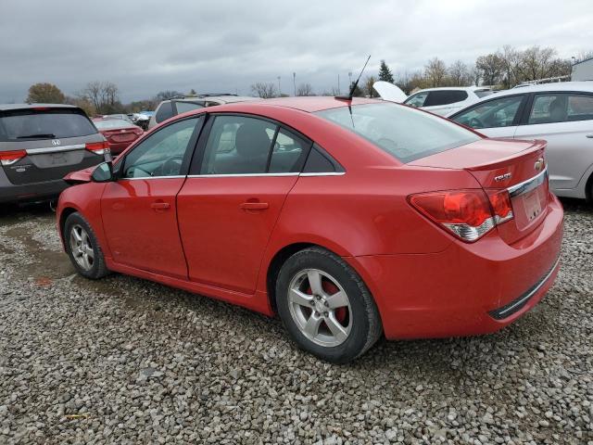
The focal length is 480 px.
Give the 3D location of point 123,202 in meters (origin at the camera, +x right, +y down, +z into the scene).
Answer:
(-1.37, -0.16, 3.76)

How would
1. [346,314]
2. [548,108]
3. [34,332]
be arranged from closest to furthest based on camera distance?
[346,314], [34,332], [548,108]

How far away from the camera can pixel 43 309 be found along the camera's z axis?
3963mm

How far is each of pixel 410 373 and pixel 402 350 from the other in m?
0.22

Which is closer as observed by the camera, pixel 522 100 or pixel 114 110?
pixel 522 100

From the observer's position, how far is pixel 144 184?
11.9ft

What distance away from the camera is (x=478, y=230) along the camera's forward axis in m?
2.22

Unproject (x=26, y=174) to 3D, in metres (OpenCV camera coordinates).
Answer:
(-3.86, -0.68, 6.80)

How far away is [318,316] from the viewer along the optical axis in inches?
107

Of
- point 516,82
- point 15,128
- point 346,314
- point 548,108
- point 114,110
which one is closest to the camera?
point 346,314

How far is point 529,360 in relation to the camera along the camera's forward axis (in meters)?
2.67

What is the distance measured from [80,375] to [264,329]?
46.6 inches

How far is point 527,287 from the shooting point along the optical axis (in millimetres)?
2412

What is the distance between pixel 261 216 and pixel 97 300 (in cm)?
206

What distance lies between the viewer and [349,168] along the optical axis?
253cm

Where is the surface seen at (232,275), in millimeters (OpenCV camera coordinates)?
(-418, 346, 3092)

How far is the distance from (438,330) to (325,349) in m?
0.68

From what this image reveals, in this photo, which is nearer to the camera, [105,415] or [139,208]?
[105,415]

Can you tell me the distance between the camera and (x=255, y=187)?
112 inches

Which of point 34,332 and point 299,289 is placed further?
point 34,332

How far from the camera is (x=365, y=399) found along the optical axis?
8.18 ft

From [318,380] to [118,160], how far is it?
2.48 m

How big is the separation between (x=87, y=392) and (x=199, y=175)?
149cm
